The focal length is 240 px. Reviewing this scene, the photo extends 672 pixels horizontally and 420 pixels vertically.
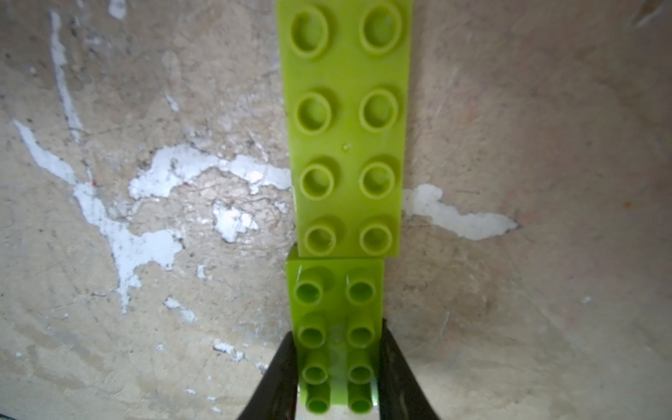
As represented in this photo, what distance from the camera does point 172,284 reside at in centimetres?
9.3

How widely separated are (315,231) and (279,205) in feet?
0.059

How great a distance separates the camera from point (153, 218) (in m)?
0.084

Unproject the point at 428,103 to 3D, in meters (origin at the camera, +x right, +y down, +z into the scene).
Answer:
(0.027, -0.029, 0.068)

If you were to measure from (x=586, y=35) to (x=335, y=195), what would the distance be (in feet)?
0.250

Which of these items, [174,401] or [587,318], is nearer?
[587,318]

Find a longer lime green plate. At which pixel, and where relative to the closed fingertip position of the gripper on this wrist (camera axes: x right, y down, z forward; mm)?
(348,127), offset (3, -71, -34)

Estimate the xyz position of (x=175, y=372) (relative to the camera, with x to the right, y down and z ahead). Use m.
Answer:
(-0.074, 0.070, 0.109)

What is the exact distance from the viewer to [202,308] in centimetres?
9.6

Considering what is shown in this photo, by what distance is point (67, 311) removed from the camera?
0.100 metres

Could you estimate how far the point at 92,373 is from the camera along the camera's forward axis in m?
0.112

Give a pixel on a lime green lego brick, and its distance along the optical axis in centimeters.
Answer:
[336,327], 8.0 centimeters

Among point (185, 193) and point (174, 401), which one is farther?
point (174, 401)

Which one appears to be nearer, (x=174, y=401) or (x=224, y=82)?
(x=224, y=82)

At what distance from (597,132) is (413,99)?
0.180ft

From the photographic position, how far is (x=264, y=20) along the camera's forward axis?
64 millimetres

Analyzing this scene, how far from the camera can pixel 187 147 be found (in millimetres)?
76

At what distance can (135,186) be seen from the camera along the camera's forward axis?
0.081m

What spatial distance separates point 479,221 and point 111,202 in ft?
0.417
